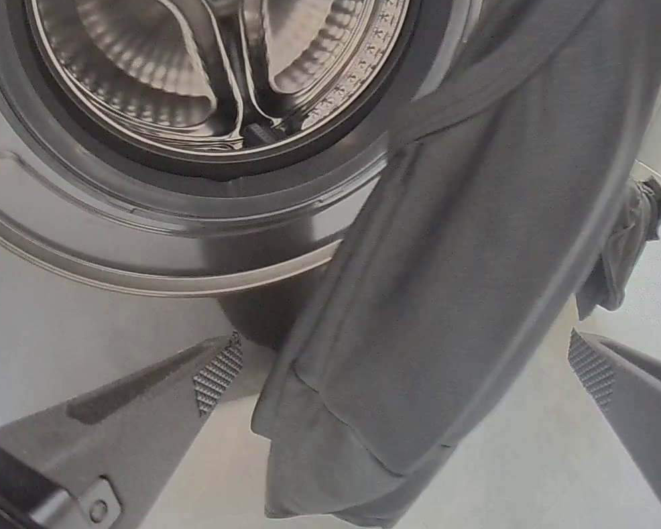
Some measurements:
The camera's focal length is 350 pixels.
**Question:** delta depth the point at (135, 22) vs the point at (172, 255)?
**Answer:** 3.6 in

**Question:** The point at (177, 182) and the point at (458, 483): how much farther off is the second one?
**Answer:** 7.2 in

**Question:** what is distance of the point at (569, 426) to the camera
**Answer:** 20.3 in

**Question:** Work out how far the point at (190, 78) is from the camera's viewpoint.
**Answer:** 17.5 in

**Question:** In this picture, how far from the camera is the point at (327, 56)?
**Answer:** 18.8 in

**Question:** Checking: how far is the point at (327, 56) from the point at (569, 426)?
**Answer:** 29.4 in

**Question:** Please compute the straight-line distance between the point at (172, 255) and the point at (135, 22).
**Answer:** 13.1 in

